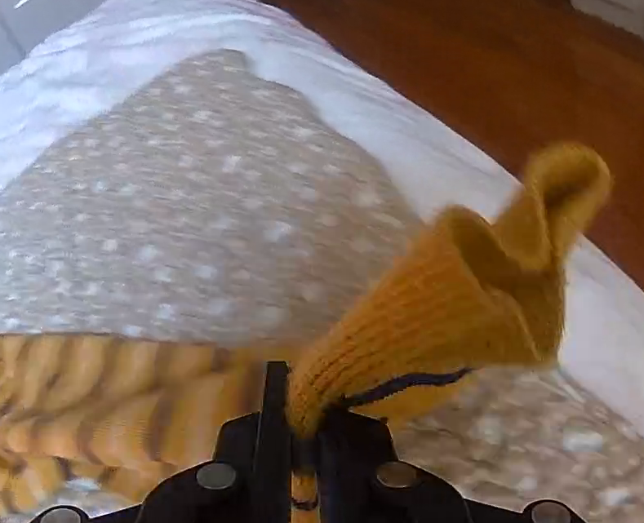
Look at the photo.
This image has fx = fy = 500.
<question>When you look at this photo, can you tell me which of the two, pixel (280, 117) or pixel (423, 81), is positioned farther away from the camera that took it?</question>
<answer>Pixel (423, 81) is more distant.</answer>
<question>I'd like the distance from the camera to pixel (536, 493). In centimetres, please. Roughly is fine.</question>
<answer>It's roughly 17 cm from the lens.</answer>
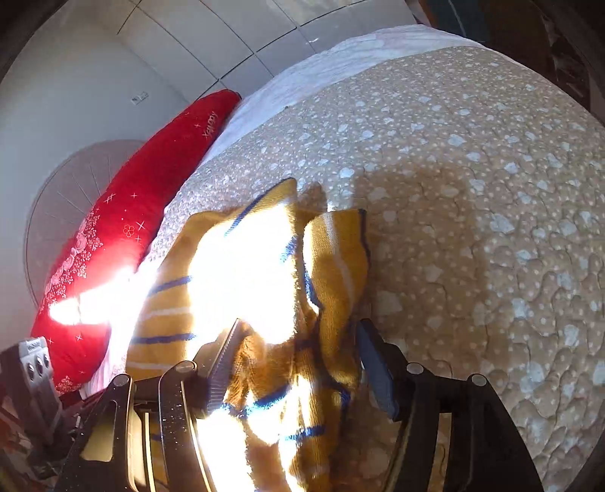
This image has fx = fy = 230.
<question>When you look at this photo, can you tell me which of the two, pixel (313, 162) or pixel (452, 290), is positioned farther away from the camera that took it?</question>
<answer>Pixel (313, 162) is more distant.</answer>
<question>I'd like the distance from the camera to pixel (485, 169). In centimetres, please. Roughly is fine.</question>
<answer>It's roughly 13 cm from the lens.</answer>
